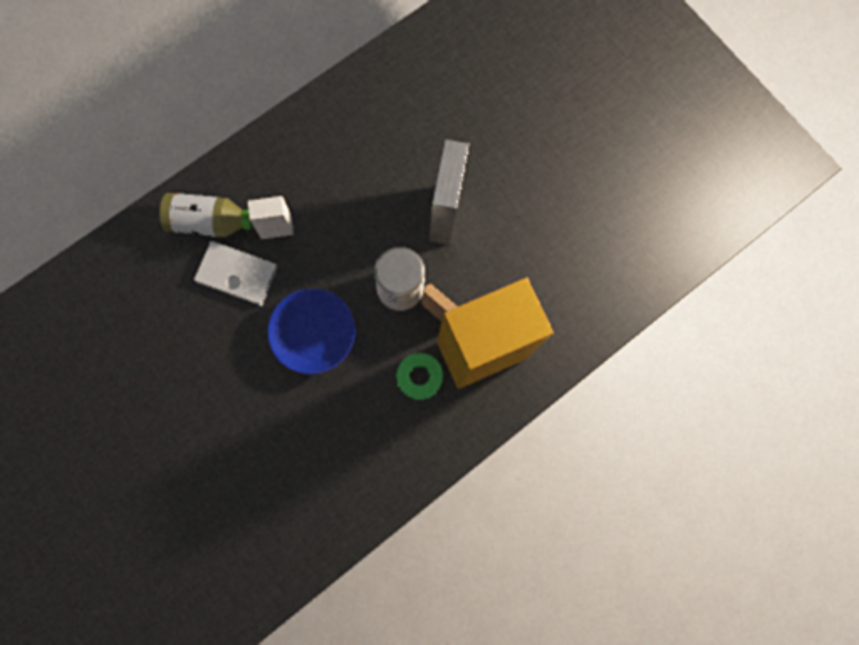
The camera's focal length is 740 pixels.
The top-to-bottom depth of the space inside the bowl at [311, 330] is 3.0 cm.
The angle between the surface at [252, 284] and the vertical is 90 degrees.
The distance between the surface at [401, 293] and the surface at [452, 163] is 19.9 cm.
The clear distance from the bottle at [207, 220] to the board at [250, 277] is 0.9 cm.
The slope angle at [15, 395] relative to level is 0 degrees.
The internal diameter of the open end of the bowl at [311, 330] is 13.0 cm.
